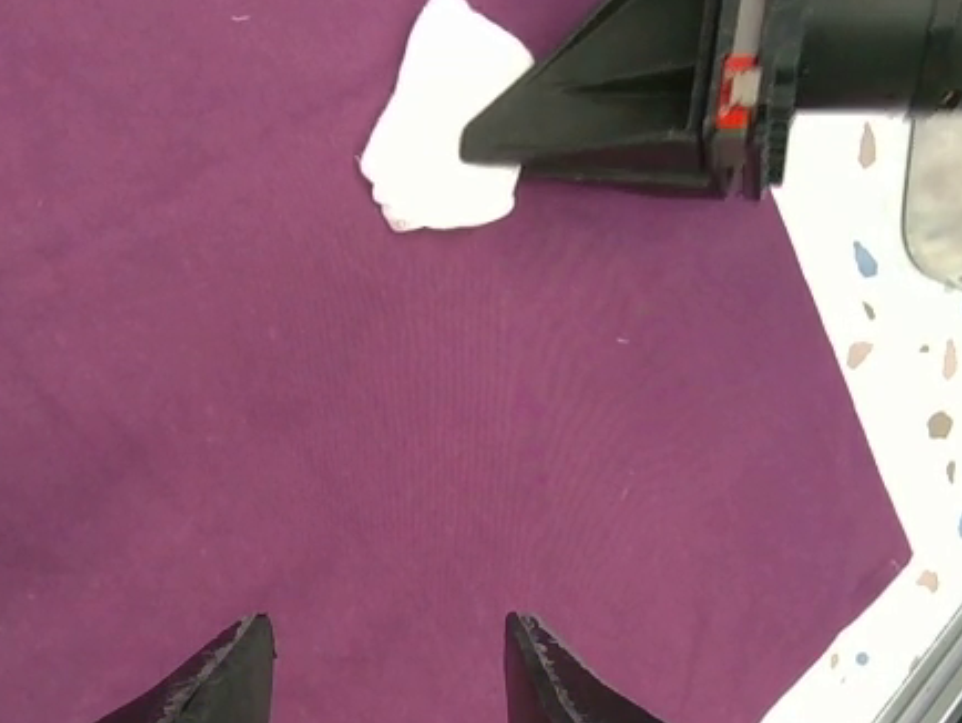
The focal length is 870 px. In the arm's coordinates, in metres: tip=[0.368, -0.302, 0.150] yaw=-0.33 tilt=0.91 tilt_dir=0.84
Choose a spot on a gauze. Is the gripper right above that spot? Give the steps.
Gauze: at (433, 107)
Spot straight below the gripper: (216, 550)
Error right in the picture: about 0.072 m
Error up in the picture: about 0.145 m
Picture right, in the arm's axes = (cos(yaw), sin(yaw)) = (cos(-0.33), sin(-0.33)) = (0.946, -0.324)
Picture up, in the arm's axes = (-sin(yaw), cos(yaw)) = (0.324, 0.946)
Move = error right * picture right + error up * picture up = 0.072 * (0.946, -0.324) + 0.145 * (0.324, 0.946) = (0.115, 0.114) m
Target = tip + move = (0.368, -0.302) + (0.115, 0.114) = (0.483, -0.188) m
Length of the move = sqrt(0.115^2 + 0.114^2) = 0.162 m
Lined up (within 0.02 m)? 0.162 >= 0.02, so no
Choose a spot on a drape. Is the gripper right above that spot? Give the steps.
Drape: at (271, 344)
Spot straight below the gripper: (216, 550)
Error right in the picture: about 0.018 m
Error up in the picture: about 0.063 m
Picture right, in the arm's axes = (cos(yaw), sin(yaw)) = (cos(-0.33), sin(-0.33)) = (0.946, -0.324)
Picture up, in the arm's axes = (-sin(yaw), cos(yaw)) = (0.324, 0.946)
Move = error right * picture right + error up * picture up = 0.018 * (0.946, -0.324) + 0.063 * (0.324, 0.946) = (0.037, 0.054) m
Target = tip + move = (0.368, -0.302) + (0.037, 0.054) = (0.405, -0.248) m
Length of the move = sqrt(0.037^2 + 0.054^2) = 0.065 m
Lined up (within 0.02 m)? 0.065 >= 0.02, so no
